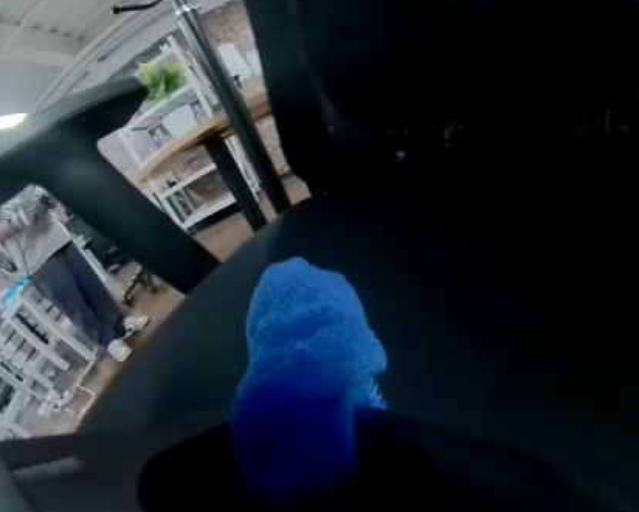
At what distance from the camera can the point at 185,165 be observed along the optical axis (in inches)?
98.25

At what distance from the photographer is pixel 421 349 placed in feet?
0.351

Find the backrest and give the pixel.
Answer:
(500, 30)

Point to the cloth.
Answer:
[304,371]

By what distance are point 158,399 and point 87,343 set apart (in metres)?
2.017

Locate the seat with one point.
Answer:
(546, 307)

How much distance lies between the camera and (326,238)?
0.726 feet

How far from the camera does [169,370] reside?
13.7cm

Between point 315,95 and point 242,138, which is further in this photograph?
point 242,138

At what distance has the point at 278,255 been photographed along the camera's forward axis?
22.3 cm

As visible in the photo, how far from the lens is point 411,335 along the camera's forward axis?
11.5 centimetres

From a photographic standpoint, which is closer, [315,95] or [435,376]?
[435,376]

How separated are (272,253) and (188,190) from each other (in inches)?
121.15

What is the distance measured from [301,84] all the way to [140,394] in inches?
12.38

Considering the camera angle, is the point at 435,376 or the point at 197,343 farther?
the point at 197,343

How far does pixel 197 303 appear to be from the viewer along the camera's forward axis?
194 millimetres

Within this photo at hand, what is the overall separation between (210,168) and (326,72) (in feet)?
8.749

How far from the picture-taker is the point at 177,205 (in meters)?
2.661

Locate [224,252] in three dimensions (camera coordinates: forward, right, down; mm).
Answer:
(1748, -742, -40)

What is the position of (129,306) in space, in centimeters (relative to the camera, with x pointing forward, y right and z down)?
(169.1, -169.9, 41.4)
